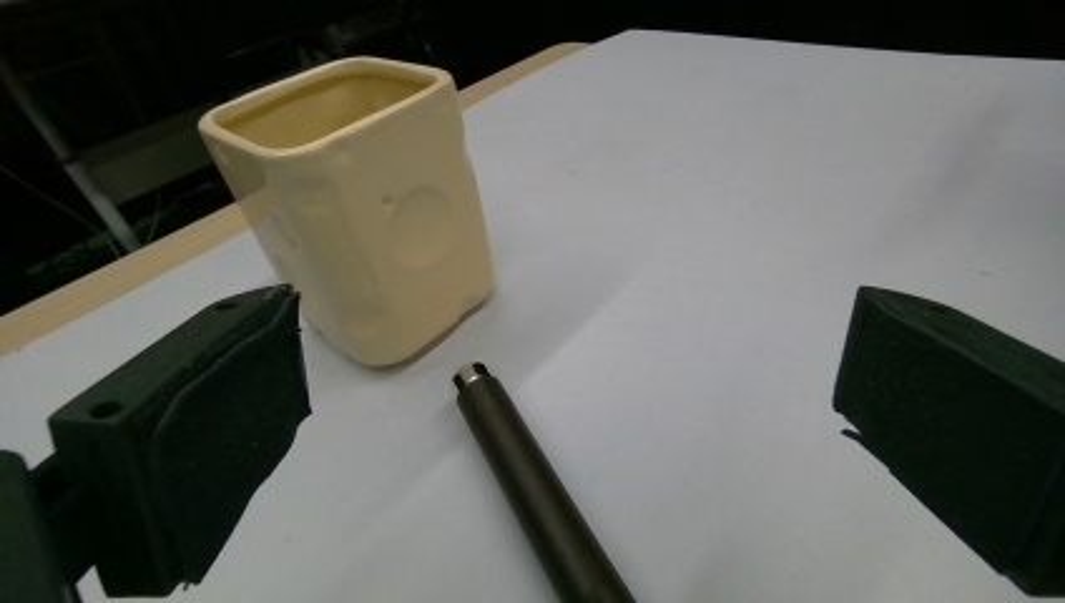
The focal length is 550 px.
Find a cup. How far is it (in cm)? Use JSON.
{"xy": [337, 144], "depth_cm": 18.0}
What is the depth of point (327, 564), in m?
0.183
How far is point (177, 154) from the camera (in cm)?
146.7
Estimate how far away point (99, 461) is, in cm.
5.8
